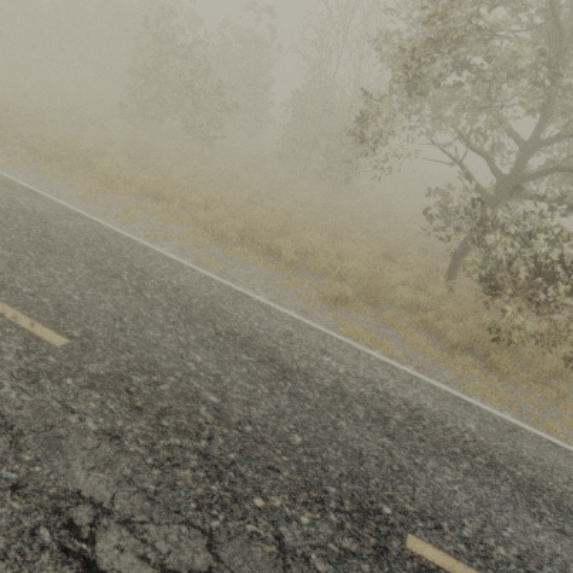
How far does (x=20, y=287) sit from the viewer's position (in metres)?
5.76

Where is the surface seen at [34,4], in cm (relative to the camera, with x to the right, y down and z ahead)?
(-1489, -1665, 2624)

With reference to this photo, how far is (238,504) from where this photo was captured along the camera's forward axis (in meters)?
4.00

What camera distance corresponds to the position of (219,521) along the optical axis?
379 cm

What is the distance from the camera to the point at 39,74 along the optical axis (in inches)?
911

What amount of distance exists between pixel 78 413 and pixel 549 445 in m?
6.61

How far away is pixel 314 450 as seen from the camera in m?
4.96

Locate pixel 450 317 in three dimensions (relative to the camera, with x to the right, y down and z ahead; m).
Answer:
(3.74, 0.71, 10.59)

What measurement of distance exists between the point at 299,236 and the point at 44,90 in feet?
49.3

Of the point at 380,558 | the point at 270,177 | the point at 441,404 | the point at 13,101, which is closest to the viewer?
the point at 380,558

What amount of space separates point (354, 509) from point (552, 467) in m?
3.63

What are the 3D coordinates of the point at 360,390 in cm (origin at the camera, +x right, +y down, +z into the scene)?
(103, 145, 644)

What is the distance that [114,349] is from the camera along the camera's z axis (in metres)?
5.31

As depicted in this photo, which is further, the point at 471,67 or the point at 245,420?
the point at 471,67

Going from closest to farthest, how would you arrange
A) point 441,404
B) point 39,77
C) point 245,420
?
point 245,420
point 441,404
point 39,77

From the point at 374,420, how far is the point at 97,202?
7806 mm

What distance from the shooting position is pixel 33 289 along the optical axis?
230 inches

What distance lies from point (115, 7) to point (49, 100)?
13.3 meters

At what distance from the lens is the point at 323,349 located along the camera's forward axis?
23.7 feet

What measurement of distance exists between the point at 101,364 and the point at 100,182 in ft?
25.8

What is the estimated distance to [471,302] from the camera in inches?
456

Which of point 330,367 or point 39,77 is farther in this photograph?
point 39,77
